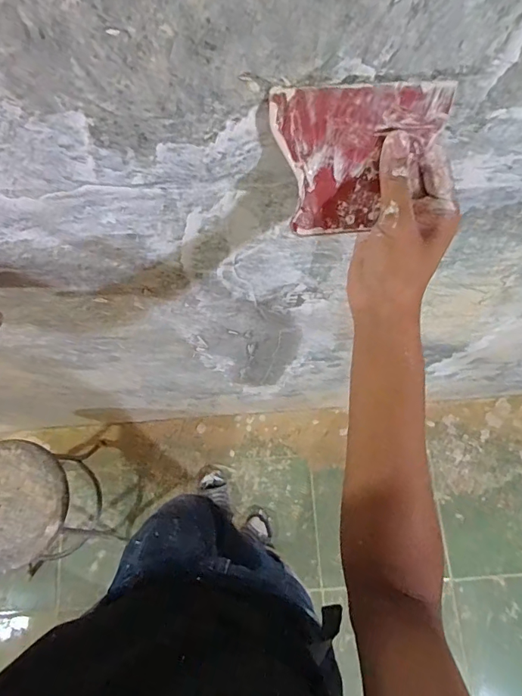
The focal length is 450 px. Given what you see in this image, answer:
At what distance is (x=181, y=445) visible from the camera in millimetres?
1565

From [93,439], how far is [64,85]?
143.6 centimetres

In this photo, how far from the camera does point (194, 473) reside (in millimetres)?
1532

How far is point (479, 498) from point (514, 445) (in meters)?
0.230

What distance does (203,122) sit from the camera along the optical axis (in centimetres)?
31.8

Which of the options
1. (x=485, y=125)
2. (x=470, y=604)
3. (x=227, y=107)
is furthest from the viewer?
(x=470, y=604)

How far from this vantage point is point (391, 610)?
34.1cm

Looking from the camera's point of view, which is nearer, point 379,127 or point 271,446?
point 379,127

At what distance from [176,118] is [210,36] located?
2.54 inches

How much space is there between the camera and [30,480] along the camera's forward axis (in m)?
1.055

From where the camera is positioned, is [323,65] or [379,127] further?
[379,127]

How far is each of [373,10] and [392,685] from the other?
0.413 m

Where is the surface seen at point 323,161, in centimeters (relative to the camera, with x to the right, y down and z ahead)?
(4.5, -13.5, 32.9)

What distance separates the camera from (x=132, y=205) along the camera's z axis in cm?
40.5

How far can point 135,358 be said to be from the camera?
0.871 meters

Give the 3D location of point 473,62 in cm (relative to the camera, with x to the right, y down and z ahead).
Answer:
(13.4, -18.0, 28.6)

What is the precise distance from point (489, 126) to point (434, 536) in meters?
0.329

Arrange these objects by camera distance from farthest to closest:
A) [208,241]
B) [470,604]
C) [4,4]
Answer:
[470,604] > [208,241] > [4,4]

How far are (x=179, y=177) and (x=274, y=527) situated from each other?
52.02 inches

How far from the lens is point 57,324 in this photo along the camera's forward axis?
665 millimetres

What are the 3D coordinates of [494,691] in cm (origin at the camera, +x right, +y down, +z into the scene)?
(69.6, 102.5, 135.5)

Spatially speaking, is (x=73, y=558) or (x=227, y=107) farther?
(x=73, y=558)

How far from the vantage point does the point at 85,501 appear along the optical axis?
1485 mm
